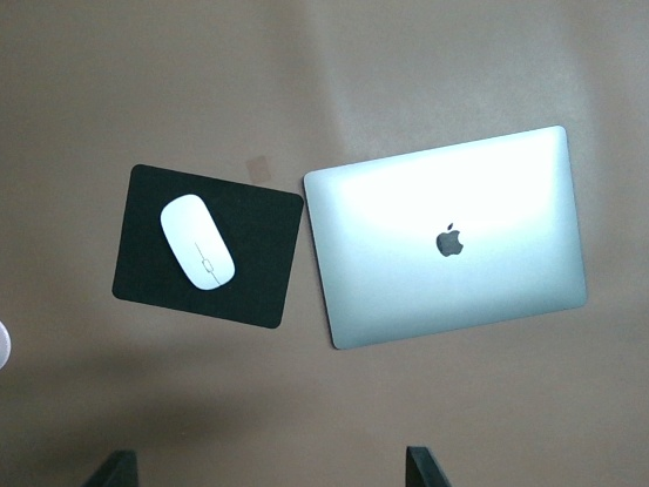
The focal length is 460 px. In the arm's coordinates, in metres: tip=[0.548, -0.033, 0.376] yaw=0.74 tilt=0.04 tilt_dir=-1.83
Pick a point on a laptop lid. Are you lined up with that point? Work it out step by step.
Laptop lid: pixel (448, 237)
Where the gripper would land: (305, 303)
Offset right in the picture ~ 0.167 m
Offset up in the picture ~ 0.075 m
Picture right, in the arm's axes = (cos(yaw), sin(yaw)) = (cos(0.74), sin(0.74)) = (0.738, 0.674)
Picture up, in the arm's axes = (-sin(yaw), cos(yaw)) = (-0.674, 0.738)
Move = offset right * picture right + offset up * picture up = 0.167 * (0.738, 0.674) + 0.075 * (-0.674, 0.738) = (0.073, 0.168) m
Target = tip + move = (0.548, -0.033) + (0.073, 0.168) = (0.621, 0.135) m
Distance to move = sqrt(0.073**2 + 0.168**2) = 0.183 m
Lined up (within 0.02 m)? 0.183 >= 0.02, so no
